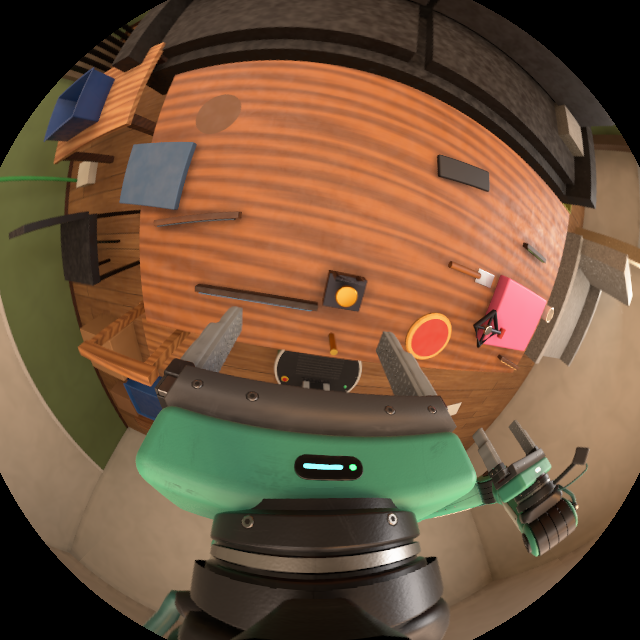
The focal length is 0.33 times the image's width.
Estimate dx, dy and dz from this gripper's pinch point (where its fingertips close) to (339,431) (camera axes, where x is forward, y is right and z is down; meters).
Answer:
(-0.103, 0.012, 0.027)

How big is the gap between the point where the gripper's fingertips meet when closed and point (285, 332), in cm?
48.1

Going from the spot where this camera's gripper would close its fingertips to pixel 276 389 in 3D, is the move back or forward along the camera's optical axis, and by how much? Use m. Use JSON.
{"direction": "back", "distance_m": 0.092}

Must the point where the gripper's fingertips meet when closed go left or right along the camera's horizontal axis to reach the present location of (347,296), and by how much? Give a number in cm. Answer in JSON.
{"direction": "right", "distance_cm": 7.3}

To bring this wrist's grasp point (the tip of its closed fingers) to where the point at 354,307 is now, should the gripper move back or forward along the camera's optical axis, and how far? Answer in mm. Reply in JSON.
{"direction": "forward", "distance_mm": 397}

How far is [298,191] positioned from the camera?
0.46 meters

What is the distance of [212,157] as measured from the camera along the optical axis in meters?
0.40

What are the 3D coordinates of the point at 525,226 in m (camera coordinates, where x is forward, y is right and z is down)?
(0.473, 0.763, -0.347)

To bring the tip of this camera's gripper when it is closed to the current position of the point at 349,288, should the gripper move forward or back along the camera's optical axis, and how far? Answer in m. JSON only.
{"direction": "forward", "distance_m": 0.342}

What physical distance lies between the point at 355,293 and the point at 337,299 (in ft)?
0.15

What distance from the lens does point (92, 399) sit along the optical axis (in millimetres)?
1553

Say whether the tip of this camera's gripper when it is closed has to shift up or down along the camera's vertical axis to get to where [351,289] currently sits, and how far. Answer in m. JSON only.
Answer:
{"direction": "up", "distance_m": 0.082}

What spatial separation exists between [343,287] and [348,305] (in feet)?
0.16

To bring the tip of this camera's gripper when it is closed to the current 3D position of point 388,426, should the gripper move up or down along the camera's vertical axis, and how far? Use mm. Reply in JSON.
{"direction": "down", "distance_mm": 29}

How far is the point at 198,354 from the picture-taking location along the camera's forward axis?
0.10 m

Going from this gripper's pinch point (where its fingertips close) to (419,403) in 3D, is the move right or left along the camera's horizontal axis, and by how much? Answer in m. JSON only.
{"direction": "right", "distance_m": 0.047}

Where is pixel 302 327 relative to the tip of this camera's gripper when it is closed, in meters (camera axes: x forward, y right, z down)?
(0.464, -0.046, 0.014)

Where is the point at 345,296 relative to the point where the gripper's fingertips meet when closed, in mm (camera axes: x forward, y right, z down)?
(351, 68, -66)

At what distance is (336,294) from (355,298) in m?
0.05

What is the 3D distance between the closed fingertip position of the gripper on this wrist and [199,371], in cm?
10.3
